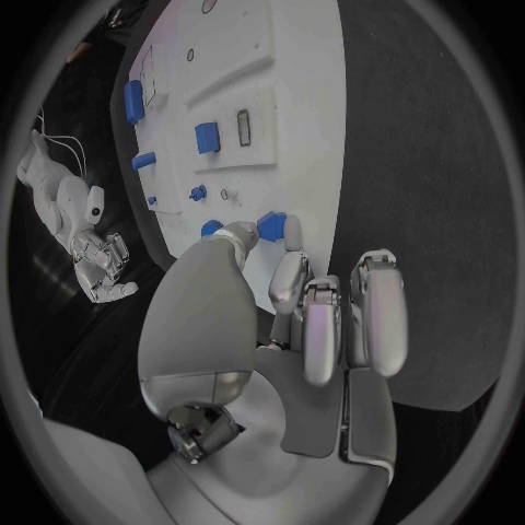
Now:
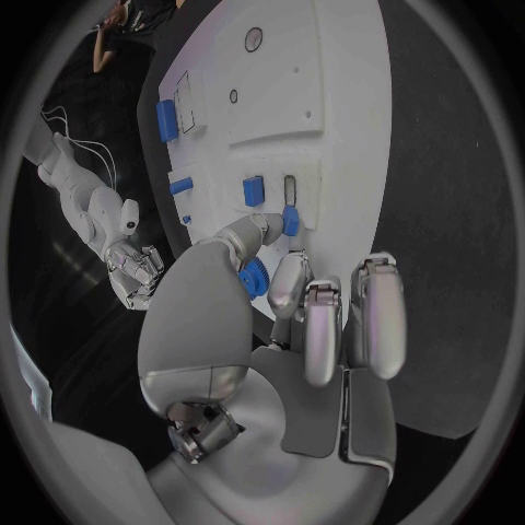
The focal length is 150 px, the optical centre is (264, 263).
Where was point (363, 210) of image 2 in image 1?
[327, 128]
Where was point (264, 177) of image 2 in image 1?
[218, 122]
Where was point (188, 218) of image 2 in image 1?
[154, 198]
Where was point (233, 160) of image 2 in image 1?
[190, 117]
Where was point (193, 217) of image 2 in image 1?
[158, 196]
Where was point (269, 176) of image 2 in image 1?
[223, 119]
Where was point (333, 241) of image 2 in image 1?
[297, 175]
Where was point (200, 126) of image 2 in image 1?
[162, 95]
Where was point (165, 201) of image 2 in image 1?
[136, 191]
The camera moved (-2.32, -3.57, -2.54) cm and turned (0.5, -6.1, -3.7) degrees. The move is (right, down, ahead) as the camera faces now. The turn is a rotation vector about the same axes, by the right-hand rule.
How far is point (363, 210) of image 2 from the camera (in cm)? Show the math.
Same point in image 1: (327, 128)
Lens distortion: too large to triangulate
Depth ≈ 10.1 cm
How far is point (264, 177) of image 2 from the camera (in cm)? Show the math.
Same point in image 1: (218, 122)
Lens distortion: too large to triangulate
Depth ≈ 13.8 cm
